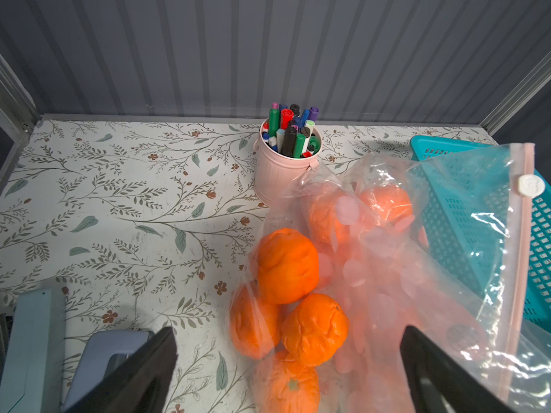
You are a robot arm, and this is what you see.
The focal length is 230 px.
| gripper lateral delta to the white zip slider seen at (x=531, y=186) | Right: 17 cm. |
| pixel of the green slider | Green slider not found. |
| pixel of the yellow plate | Not found. |
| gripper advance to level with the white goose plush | Not in the image. |
